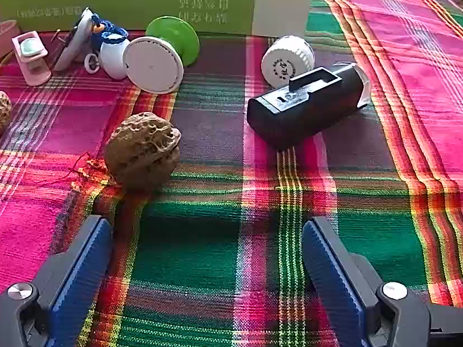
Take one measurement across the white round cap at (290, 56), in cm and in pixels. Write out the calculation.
Physical size ≈ 3.0 cm
Endpoints: (262, 73), (309, 45)
Size in the image = √((309 − 262)² + (73 − 45)²) = 55 px
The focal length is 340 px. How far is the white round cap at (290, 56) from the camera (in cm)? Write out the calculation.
Distance from the camera = focal length × physical size ÷ size in the image = 340 × 3.0 ÷ 55 = 18.5 cm
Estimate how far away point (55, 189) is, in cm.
13.6
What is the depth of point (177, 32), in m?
0.184
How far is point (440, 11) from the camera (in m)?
0.305
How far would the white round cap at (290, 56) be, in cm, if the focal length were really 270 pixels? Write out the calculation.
Distance from the camera = focal length × physical size ÷ size in the image = 270 × 3.0 ÷ 55 = 14.7 cm
